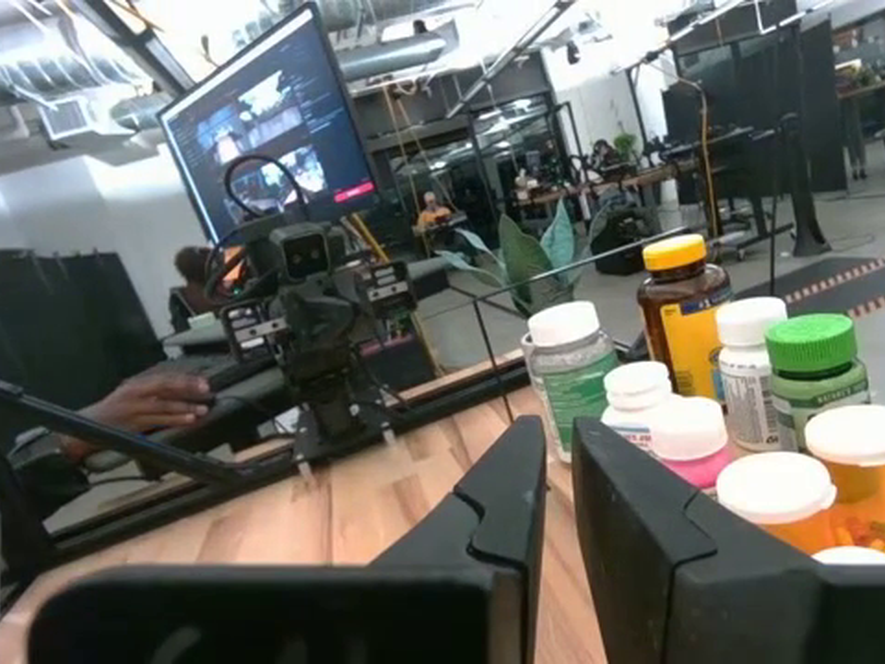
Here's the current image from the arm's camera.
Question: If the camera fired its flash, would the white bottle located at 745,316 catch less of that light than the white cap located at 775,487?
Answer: yes

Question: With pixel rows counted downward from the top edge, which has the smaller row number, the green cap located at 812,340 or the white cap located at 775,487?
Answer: the green cap

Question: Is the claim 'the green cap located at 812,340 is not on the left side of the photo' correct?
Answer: yes

